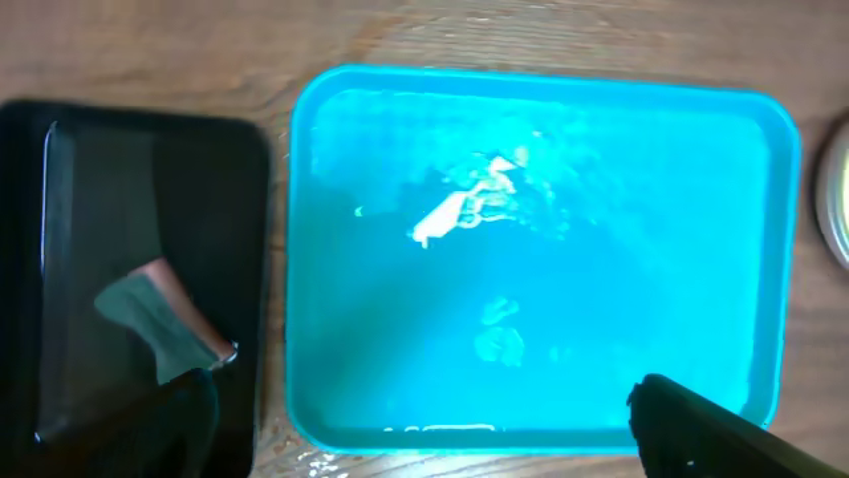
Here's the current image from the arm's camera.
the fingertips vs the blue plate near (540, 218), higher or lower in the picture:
Lower
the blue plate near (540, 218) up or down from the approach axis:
Down
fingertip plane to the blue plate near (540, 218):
0.258m
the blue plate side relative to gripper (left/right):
Right
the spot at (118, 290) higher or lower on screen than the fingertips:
Higher
